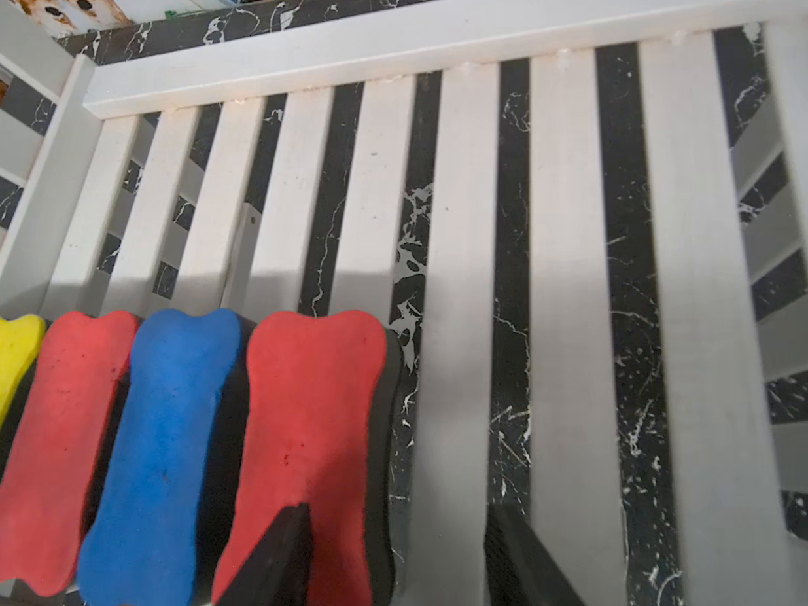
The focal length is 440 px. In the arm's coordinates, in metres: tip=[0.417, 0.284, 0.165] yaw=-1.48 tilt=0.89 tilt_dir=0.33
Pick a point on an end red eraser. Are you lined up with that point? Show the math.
End red eraser: pixel (316, 423)
Spot straight below the gripper: (422, 520)
Error right in the image ~ -0.018 m
Error up in the image ~ 0.020 m
Image right, in the arm's axes = (cos(yaw), sin(yaw)) = (cos(-1.48), sin(-1.48)) = (0.091, -0.996)
Image up, in the arm's axes = (-sin(yaw), cos(yaw)) = (0.996, 0.091)
Move = error right * image right + error up * image up = -0.018 * (0.091, -0.996) + 0.020 * (0.996, 0.091) = (0.018, 0.020) m
New position = tip + move = (0.417, 0.284) + (0.018, 0.020) = (0.435, 0.304) m
Length of the move = sqrt(0.018**2 + 0.020**2) = 0.027 m
Lined up (within 0.02 m)? 0.027 >= 0.02, so no
